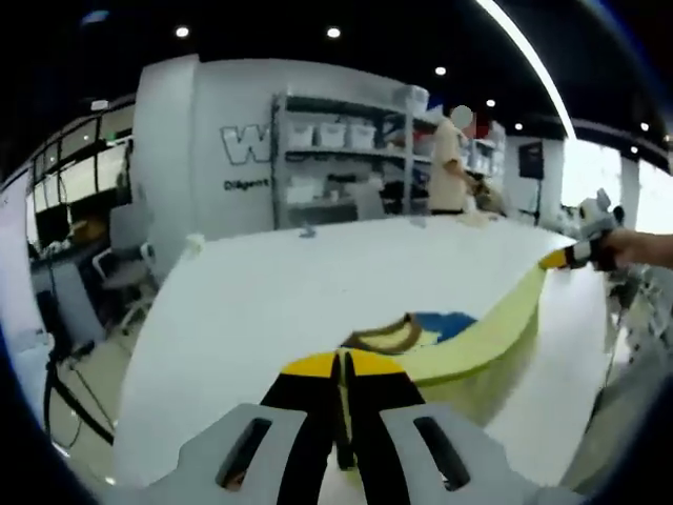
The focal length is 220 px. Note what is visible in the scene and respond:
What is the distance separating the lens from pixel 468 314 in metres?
0.421

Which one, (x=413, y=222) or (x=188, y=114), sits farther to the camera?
(x=188, y=114)

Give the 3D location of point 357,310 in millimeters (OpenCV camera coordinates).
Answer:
(32, 118, 451)

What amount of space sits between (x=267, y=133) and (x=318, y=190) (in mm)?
941

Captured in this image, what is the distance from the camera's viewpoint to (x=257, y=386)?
0.861ft

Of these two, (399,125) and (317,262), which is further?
(399,125)

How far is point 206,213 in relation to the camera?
2.202 meters

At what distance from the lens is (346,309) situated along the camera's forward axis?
0.453 m

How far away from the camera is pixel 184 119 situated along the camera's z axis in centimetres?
155.5

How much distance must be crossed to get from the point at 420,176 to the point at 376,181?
104.0cm

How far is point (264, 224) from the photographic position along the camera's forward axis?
2.572 meters

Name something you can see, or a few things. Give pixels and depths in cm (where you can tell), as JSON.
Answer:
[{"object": "yellow garment", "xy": [473, 341]}, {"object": "broad white table", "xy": [274, 305], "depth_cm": 46.0}]

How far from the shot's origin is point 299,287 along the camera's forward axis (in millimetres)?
537

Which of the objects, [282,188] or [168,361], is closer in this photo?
[168,361]

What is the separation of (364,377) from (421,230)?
1.043 m

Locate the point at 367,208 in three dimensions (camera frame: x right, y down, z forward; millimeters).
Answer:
(245, -418, 2088)

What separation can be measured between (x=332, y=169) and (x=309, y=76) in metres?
1.343

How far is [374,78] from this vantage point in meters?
2.571
